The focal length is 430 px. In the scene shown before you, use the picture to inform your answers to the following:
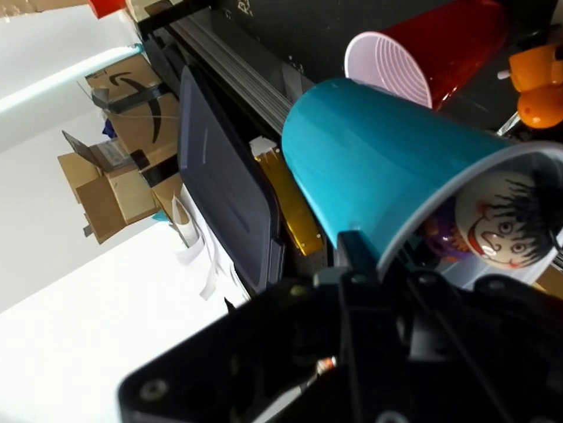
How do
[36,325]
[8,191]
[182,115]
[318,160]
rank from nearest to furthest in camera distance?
[318,160] → [182,115] → [8,191] → [36,325]

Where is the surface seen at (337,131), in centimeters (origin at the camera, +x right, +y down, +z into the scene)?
(2.4, -3.4, 18.3)

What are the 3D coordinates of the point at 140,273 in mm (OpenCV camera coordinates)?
(-604, 265, 1845)

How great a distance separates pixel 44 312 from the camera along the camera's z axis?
166.5cm

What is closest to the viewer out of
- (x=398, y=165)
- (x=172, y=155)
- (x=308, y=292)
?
(x=308, y=292)

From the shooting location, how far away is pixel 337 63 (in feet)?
1.694

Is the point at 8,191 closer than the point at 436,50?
No

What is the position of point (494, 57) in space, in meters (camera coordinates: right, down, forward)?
(0.159, -0.114, 0.321)

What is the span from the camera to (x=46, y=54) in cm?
129.8

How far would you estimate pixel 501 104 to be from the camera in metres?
0.341

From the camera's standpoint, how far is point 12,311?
155.8 cm

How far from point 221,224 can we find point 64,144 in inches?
28.90

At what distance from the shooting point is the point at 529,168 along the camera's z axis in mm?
162

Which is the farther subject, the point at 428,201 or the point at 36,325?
the point at 36,325

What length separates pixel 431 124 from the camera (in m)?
0.157

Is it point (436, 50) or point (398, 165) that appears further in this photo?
point (436, 50)

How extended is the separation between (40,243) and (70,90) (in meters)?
0.498

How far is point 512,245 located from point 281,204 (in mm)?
488

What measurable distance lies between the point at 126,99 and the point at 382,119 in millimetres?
1239

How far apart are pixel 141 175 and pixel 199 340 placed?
0.998 metres

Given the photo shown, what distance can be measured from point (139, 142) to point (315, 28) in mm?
727

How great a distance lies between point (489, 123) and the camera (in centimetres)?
36.0

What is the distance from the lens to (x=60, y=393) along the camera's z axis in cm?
199.4
